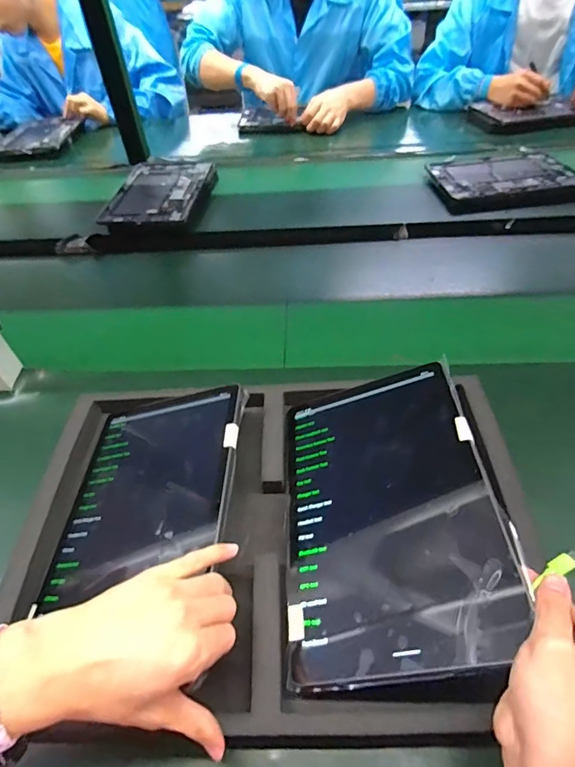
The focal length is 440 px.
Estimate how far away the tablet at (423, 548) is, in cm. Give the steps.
Edges: (409, 370), (409, 684)
Real size ≈ 25.9 cm
Apparent size = 684 - 370 = 314 px
Depth = focal length * real size / apparent size = 440 * 25.9 / 314 = 36.3 cm
